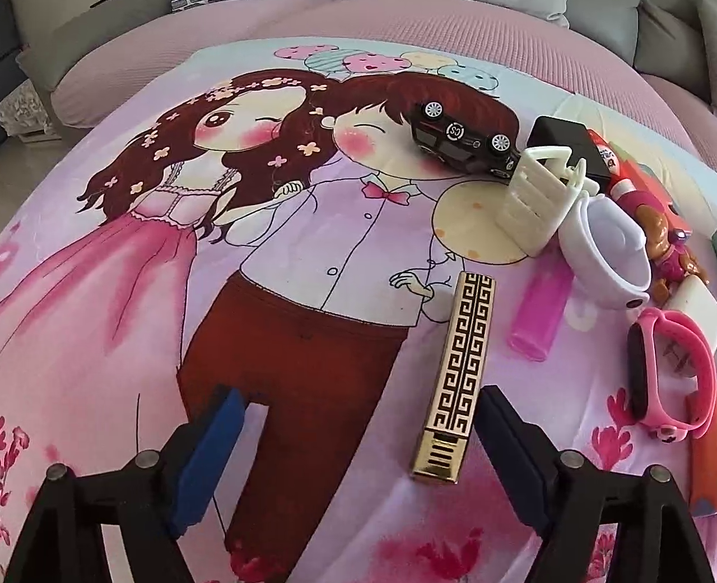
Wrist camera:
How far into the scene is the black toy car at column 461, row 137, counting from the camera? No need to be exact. Around 17 centimetres
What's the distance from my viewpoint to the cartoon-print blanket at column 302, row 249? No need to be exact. Around 16 centimetres
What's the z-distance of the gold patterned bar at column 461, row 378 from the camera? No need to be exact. Around 12 centimetres
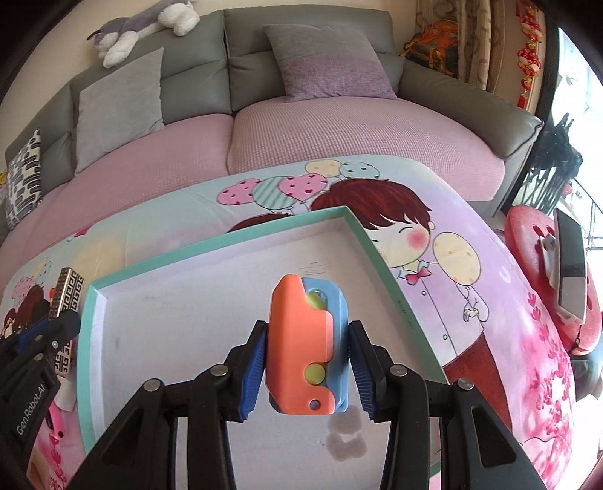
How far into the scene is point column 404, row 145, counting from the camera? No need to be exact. Around 41 centimetres
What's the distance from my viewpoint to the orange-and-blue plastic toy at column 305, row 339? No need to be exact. Around 10 centimetres
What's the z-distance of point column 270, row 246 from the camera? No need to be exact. Around 22 centimetres
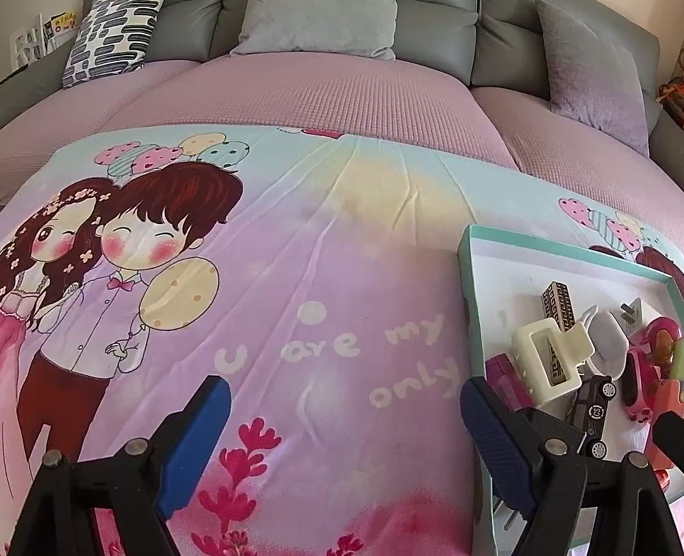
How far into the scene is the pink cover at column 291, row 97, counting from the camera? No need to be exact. Around 47 centimetres
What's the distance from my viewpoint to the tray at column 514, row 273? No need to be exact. Around 25 centimetres
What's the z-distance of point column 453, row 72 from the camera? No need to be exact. Around 76 centimetres
